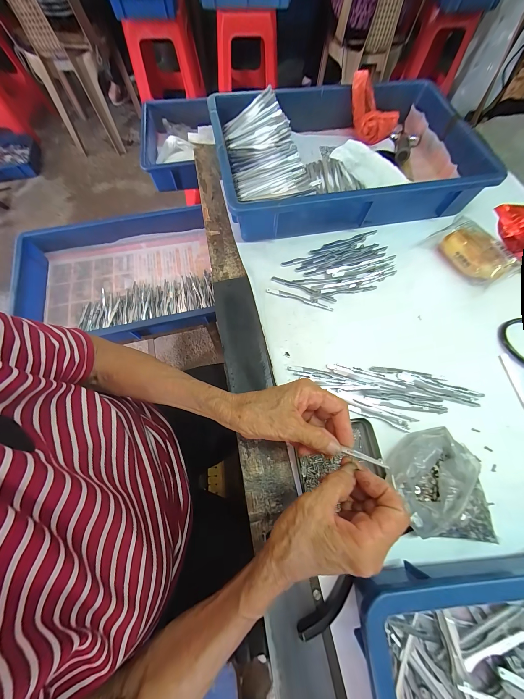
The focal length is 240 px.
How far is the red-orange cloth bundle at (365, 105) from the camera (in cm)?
43.7
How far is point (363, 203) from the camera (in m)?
0.364
